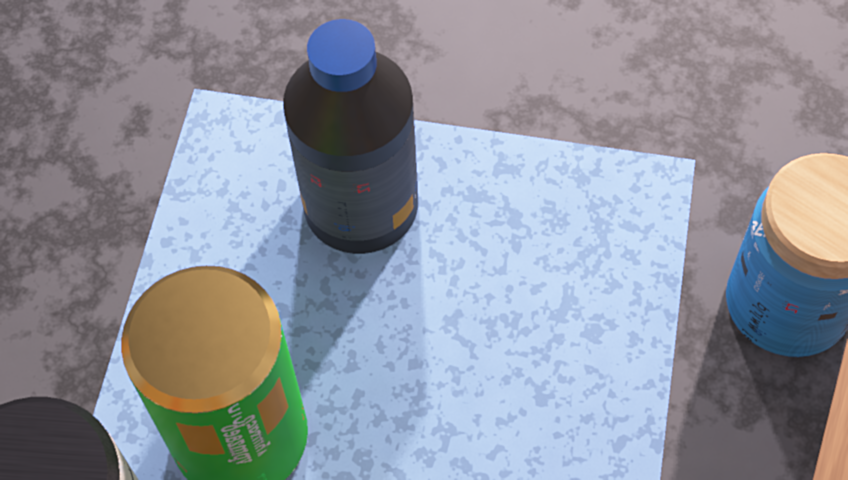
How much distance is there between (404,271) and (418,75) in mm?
122

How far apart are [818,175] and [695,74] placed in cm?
16.2

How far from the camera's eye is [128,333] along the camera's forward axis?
57.5 cm

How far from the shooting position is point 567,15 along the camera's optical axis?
796 mm

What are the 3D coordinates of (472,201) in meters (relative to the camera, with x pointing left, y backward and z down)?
(-0.025, -0.740, -0.020)

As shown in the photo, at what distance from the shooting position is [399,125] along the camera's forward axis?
0.646 meters

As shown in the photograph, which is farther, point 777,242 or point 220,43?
point 220,43

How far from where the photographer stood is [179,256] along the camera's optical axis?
0.729 metres

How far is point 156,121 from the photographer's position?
0.769m

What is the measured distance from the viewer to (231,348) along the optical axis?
57.1 cm

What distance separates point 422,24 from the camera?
79.6 centimetres

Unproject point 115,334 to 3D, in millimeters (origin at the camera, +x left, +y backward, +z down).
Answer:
(156, -710, 48)

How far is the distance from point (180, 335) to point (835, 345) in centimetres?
32.8

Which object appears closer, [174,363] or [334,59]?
[174,363]

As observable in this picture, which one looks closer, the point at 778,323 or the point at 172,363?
the point at 172,363

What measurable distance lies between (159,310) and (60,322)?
154mm

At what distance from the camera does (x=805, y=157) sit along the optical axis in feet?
2.080

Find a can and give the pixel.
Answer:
[216,375]
